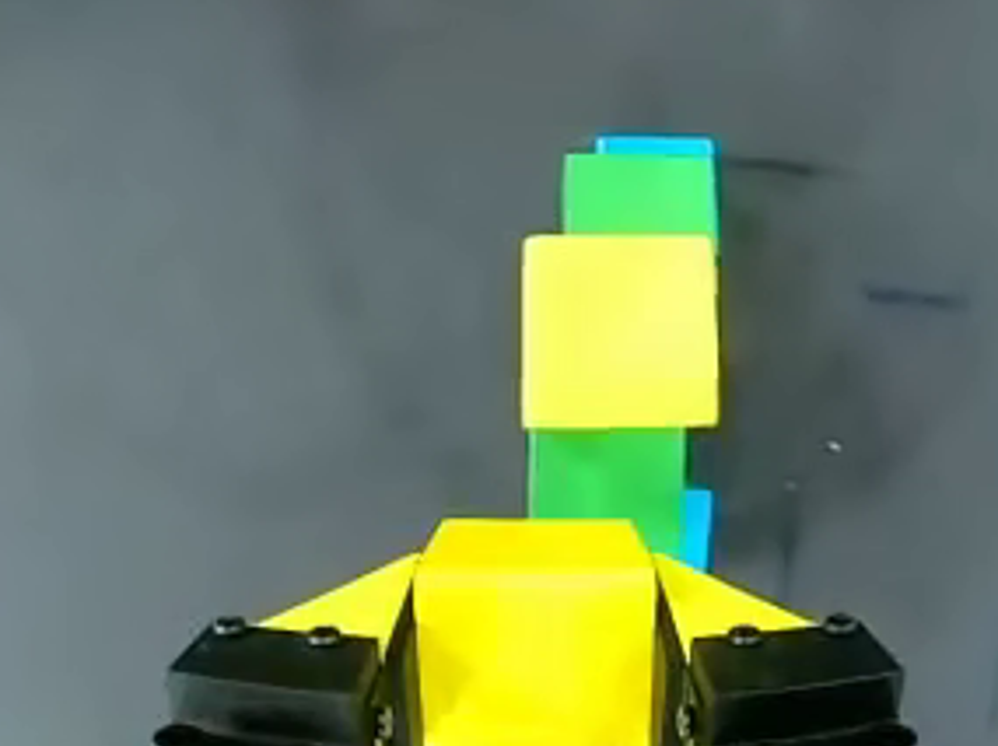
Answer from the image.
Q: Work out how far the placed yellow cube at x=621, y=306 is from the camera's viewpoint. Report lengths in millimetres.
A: Close to 115 millimetres.
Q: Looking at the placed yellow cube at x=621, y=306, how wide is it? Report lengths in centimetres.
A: The placed yellow cube at x=621, y=306: about 3.0 centimetres.
